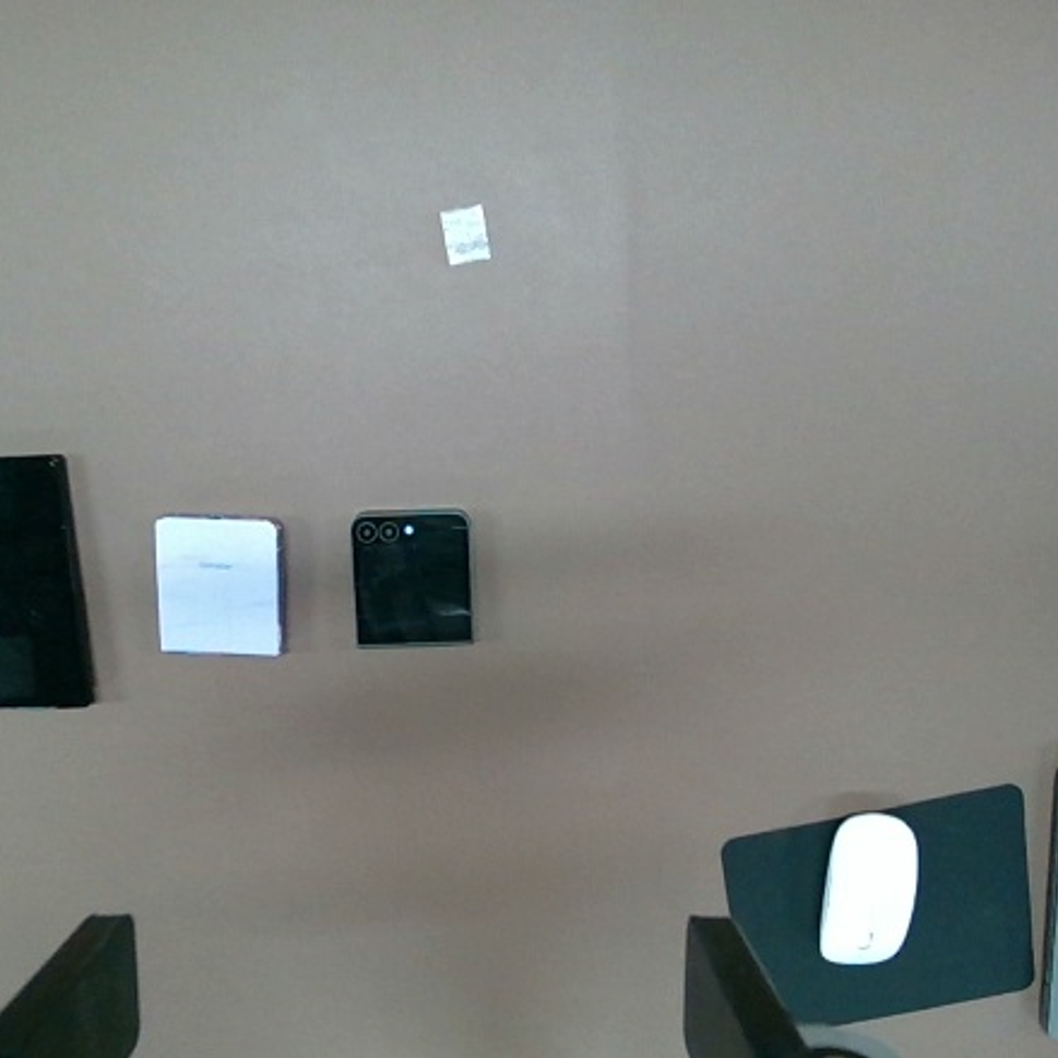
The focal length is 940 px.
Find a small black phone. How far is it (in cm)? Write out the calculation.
Pixel: (8, 503)
Edges: (2, 458), (34, 706)
Span in the image = sqrt((34 - 2)^2 + (706 - 458)^2) = 250 px
Actual span ≈ 15.6 cm
Depth = focal length * actual span / span in the image = 940 * 15.6 / 250 = 58.7 cm
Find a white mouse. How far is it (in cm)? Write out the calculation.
Pixel: (874, 866)
Edges: (825, 883), (915, 896)
Span in the image = sqrt((915 - 825)^2 + (896 - 883)^2) = 91 px
Actual span ≈ 6.1 cm
Depth = focal length * actual span / span in the image = 940 * 6.1 / 91 = 63.0 cm
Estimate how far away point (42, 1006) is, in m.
0.120
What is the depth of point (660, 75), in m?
0.512
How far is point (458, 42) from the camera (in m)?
0.506
